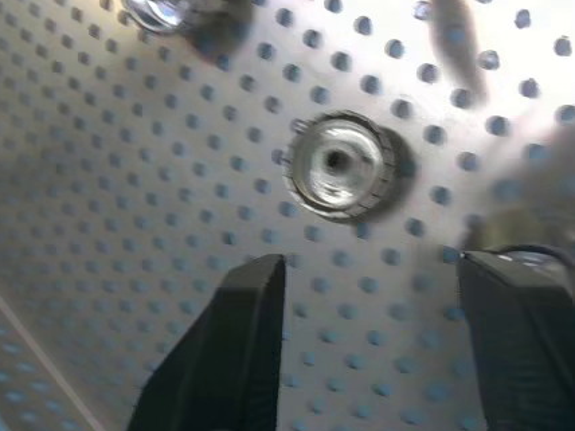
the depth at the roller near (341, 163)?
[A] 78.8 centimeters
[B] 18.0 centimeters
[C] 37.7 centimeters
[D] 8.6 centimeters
[B] 18.0 centimeters
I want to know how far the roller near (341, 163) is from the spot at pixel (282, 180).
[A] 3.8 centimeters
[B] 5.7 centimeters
[A] 3.8 centimeters
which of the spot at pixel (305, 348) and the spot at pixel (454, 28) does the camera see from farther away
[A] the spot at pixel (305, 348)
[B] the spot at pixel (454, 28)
[A] the spot at pixel (305, 348)
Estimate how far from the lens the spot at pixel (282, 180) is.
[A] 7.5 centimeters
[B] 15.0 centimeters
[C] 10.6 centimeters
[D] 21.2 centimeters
[D] 21.2 centimeters
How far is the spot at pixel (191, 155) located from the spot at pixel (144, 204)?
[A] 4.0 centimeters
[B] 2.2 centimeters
[A] 4.0 centimeters
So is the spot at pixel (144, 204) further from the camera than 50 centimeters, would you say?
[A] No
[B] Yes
[A] No
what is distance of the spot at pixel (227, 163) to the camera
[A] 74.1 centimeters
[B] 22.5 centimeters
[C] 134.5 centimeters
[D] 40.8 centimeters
[B] 22.5 centimeters
